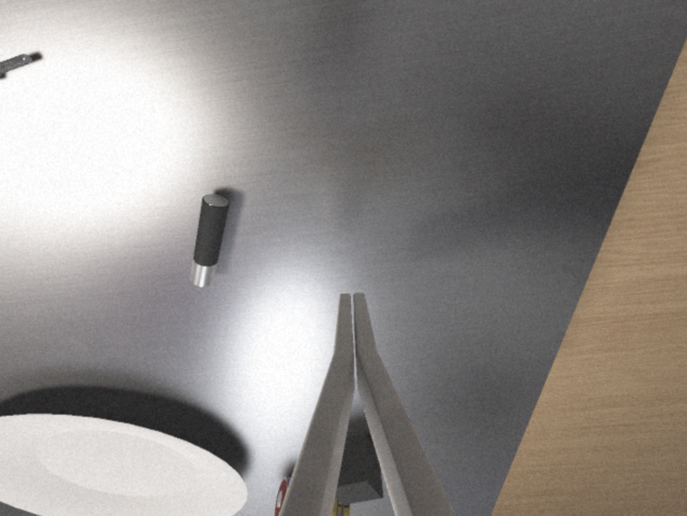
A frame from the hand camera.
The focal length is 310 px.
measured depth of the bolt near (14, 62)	100 mm
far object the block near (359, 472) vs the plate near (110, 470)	The plate
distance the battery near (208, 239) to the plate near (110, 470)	274 mm
